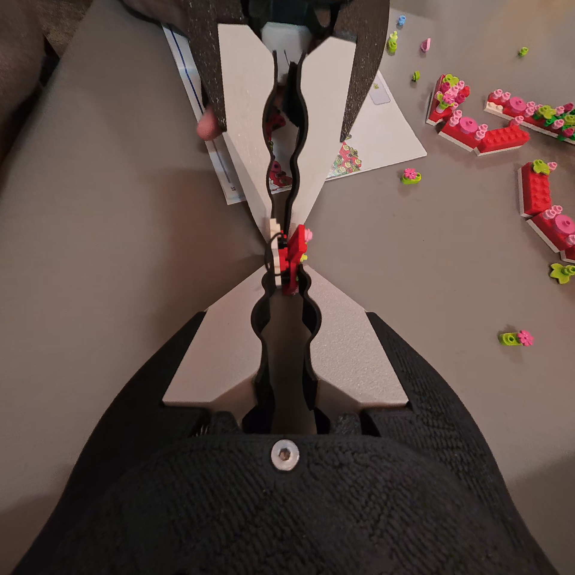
What's the distance from my viewpoint to the spot at <573, 369>?
approx. 16.1 cm
For this photo, is the spot at <356, 242> or the spot at <54, 371> closer to the camera?
the spot at <54, 371>
What's the z-distance of the spot at <195, 10> from the camera?
approx. 10.4 cm
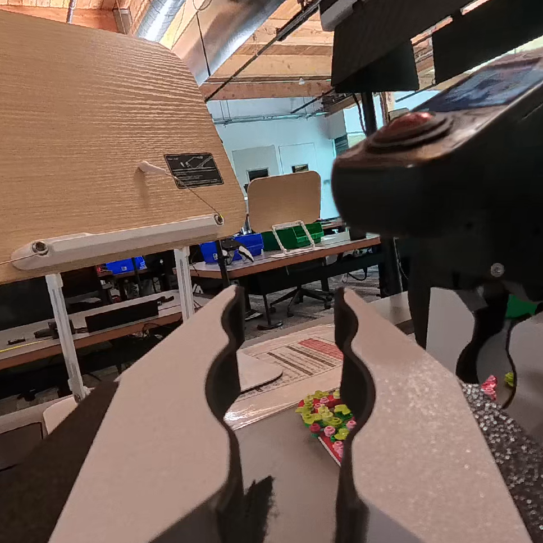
What's the distance from my viewpoint to the spot at <368, 211>?
approx. 13.3 cm
For this photo, is the spot at <36, 378> or the spot at <448, 427> closer to the camera?
the spot at <448, 427>
What's the z-distance of the spot at <4, 443> from the camera?
approx. 41.5 cm
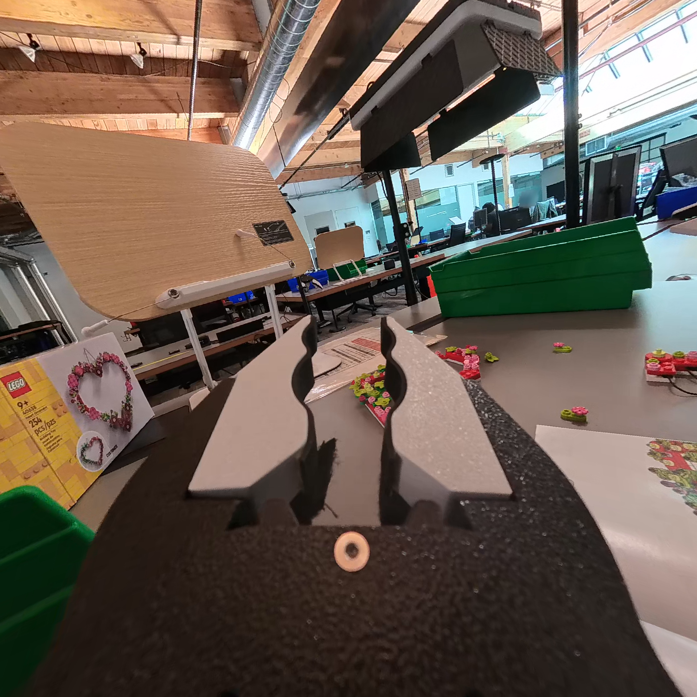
What's the distance from my viewpoint to the spot at <693, 13>?
approx. 399.2 cm
For this photo, is the spot at <394, 204> or the spot at <330, 22> closer to the camera?
the spot at <394, 204>
What's the z-distance of the spot at <198, 278> from the camera?
approx. 39.0 cm
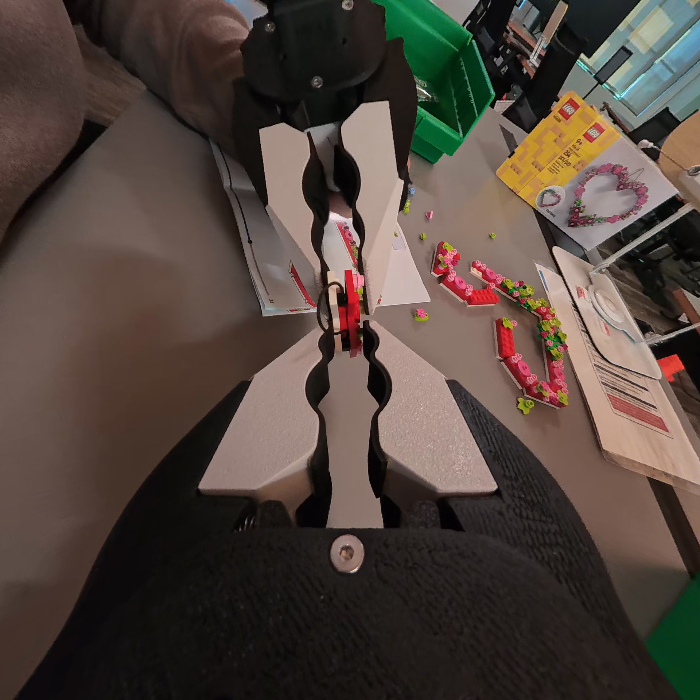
What's the distance from my viewpoint to the spot at <574, 463>?
approx. 27.9 cm
For this photo, is the spot at <192, 602> or the spot at <633, 422> closer to the camera?
the spot at <192, 602>
What's the z-distance of the spot at <406, 369> from the camera?
approx. 10.0 cm
